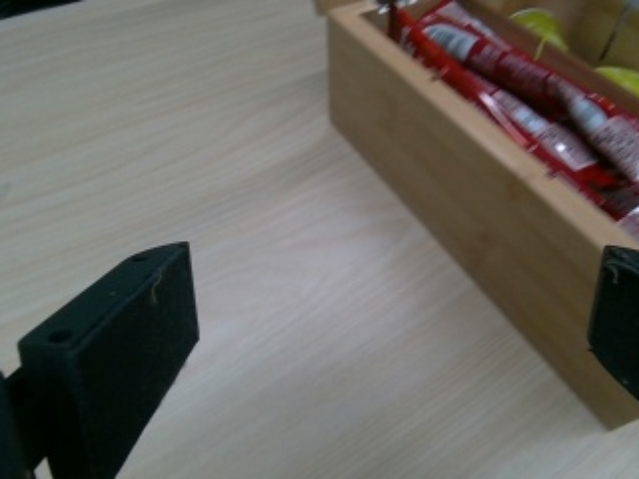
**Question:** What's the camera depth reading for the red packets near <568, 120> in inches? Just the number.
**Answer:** 6.8

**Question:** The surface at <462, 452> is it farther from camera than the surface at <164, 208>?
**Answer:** No

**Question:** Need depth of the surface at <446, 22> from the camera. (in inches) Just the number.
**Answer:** 9.0

